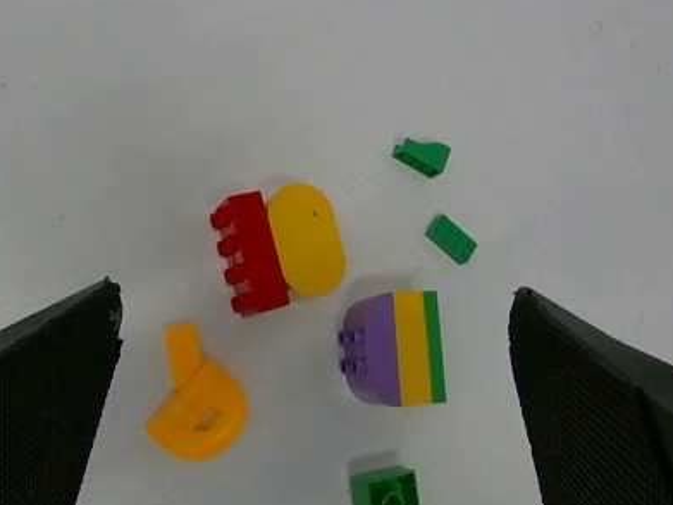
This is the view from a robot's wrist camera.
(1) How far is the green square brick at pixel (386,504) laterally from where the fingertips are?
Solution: Right: 3.2 cm.
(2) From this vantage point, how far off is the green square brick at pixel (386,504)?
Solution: 37.4 cm.
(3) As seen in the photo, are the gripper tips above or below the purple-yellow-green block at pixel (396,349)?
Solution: Above.
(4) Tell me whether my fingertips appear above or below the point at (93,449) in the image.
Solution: Above.
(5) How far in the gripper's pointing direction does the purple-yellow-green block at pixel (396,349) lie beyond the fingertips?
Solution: 10.3 cm.
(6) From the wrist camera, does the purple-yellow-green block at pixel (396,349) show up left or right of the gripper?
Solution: Right.
